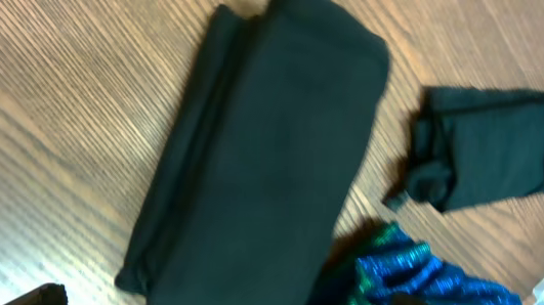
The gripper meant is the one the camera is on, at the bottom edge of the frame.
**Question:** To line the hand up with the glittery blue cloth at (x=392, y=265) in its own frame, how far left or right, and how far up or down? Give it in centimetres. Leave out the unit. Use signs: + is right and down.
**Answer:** [12.4, 8.9]

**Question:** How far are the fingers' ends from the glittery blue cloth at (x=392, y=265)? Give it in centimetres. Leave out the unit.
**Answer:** 19.6

